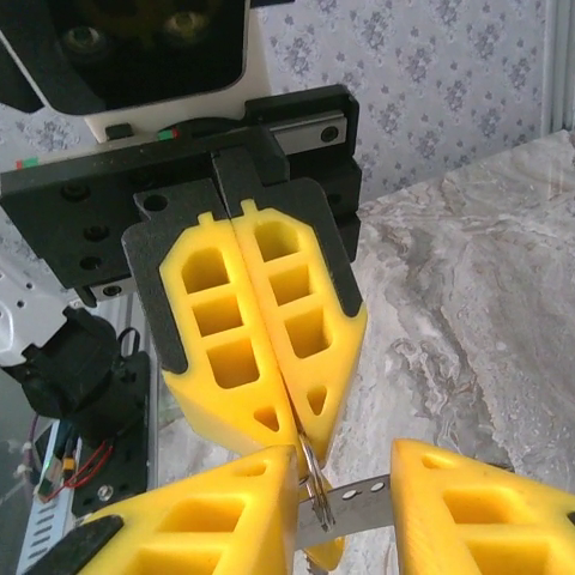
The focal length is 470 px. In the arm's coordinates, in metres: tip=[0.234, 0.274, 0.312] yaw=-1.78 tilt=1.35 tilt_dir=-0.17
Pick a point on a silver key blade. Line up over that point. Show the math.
Silver key blade: at (368, 494)
Spot straight below the gripper: (361, 509)
Gap right in the image ≈ 0.002 m
Gap up in the image ≈ 0.002 m
Image right, in the arm's axes = (cos(yaw), sin(yaw)) = (cos(-1.78), sin(-1.78)) = (-0.208, -0.978)
Image up, in the arm's axes = (-sin(yaw), cos(yaw)) = (0.978, -0.208)
Move = gap right · image right + gap up · image up = 0.002 · (-0.208, -0.978) + 0.002 · (0.978, -0.208) = (0.002, -0.002) m
Goal = tip + move = (0.234, 0.274) + (0.002, -0.002) = (0.236, 0.272) m
Distance to move = √(0.002² + (-0.002)²) = 0.003 m
Lined up before the move (within 0.02 m)? 0.003 < 0.02, so yes
